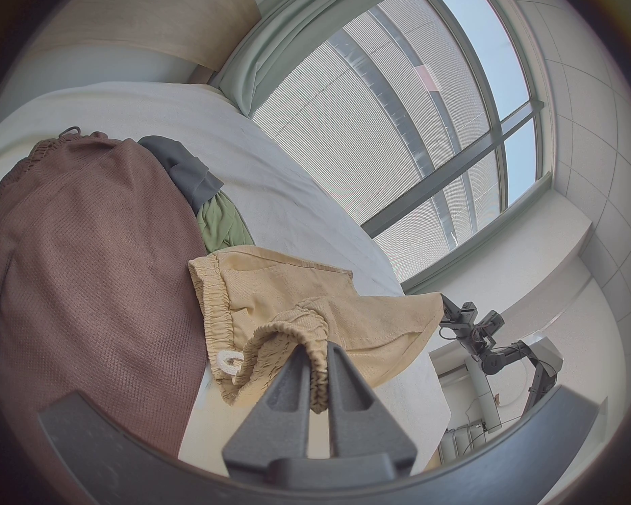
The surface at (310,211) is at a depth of 25.4 in.
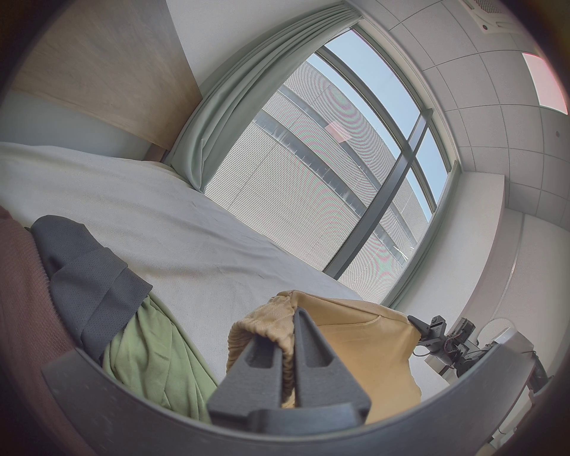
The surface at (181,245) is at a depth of 10.9 in.
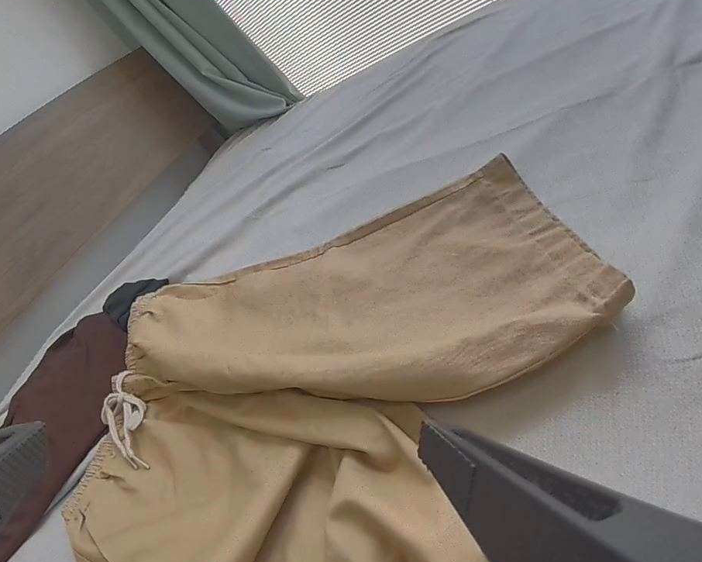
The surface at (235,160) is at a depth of 41.3 in.
